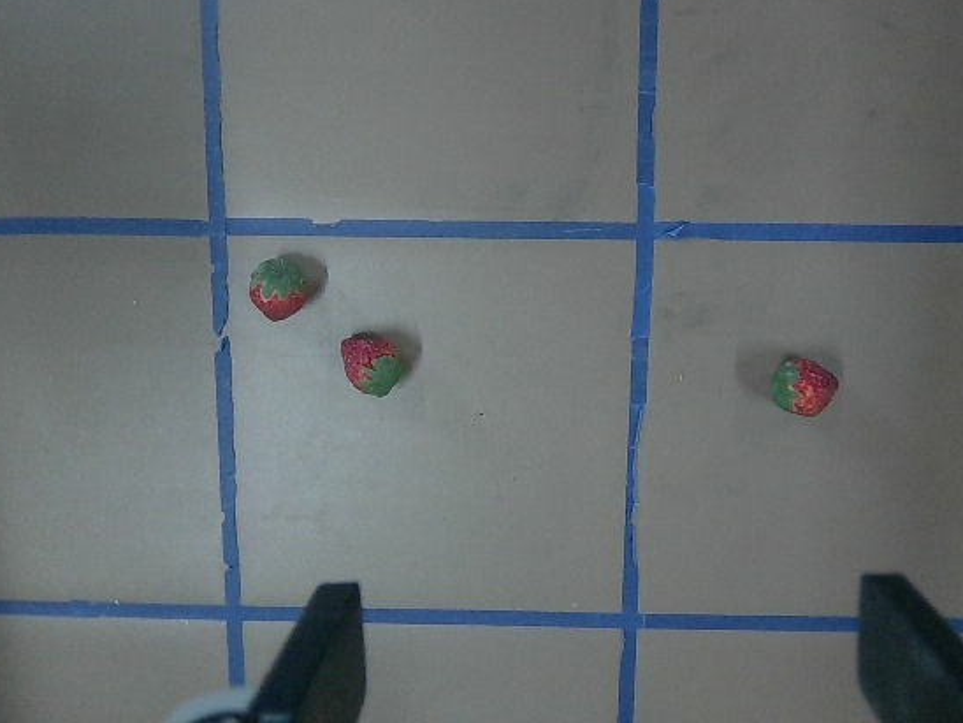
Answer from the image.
[INFO] lateral and vertical end effector move to the strawberry at x=278, y=287 (cm): left by 15.8, up by 3.7
[INFO] fingertips to the strawberry at x=278, y=287 along approach axis (cm): 28.4
